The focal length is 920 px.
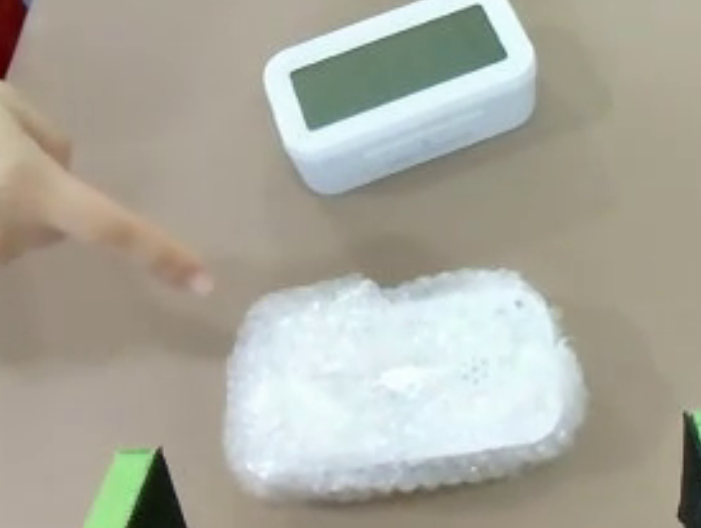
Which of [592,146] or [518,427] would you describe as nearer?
[518,427]

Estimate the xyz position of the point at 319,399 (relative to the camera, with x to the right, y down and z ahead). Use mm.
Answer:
(-13, 56, 382)

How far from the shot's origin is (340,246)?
19.04 inches

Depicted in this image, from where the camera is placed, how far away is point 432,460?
378 millimetres

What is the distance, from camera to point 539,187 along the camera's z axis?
0.476 meters

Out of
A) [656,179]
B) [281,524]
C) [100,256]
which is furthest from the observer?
[100,256]

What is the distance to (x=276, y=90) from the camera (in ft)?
1.549

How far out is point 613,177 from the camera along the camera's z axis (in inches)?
18.54

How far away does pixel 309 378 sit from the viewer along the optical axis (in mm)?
387

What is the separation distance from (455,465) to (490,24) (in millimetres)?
227

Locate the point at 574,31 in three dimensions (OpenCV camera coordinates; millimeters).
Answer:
(128, -132, 507)

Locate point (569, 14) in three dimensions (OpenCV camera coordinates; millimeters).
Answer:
(126, -144, 512)

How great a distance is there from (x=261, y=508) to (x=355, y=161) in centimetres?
17.9

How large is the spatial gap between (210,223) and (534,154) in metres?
0.179

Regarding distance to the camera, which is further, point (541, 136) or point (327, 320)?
point (541, 136)

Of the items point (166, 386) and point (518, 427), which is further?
point (166, 386)

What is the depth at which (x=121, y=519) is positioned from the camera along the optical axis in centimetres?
12.5

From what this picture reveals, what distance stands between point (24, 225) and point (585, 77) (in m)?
0.311

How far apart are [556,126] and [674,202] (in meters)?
0.076

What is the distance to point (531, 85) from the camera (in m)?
0.464

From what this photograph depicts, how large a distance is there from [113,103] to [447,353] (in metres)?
0.275

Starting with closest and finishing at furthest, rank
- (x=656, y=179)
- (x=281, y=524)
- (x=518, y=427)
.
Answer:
(x=518, y=427) < (x=281, y=524) < (x=656, y=179)

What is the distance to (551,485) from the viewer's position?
419 millimetres
